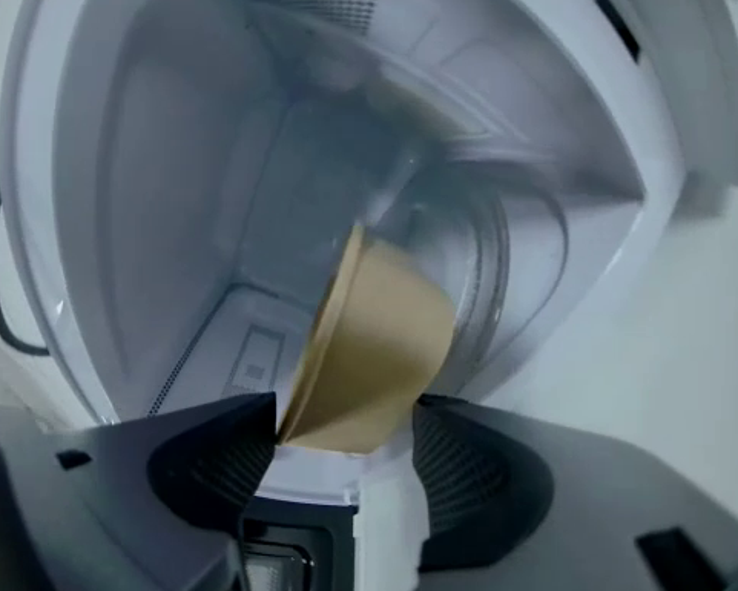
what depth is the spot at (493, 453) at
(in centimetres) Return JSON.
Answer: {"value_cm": 5.1}
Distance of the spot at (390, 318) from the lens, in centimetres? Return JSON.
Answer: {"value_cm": 8.5}
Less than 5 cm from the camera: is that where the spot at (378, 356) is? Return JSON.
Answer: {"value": false}
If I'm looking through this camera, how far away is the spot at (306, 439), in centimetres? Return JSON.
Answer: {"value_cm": 9.6}
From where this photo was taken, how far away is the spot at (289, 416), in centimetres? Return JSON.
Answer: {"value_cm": 8.4}
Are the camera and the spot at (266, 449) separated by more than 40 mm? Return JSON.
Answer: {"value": true}
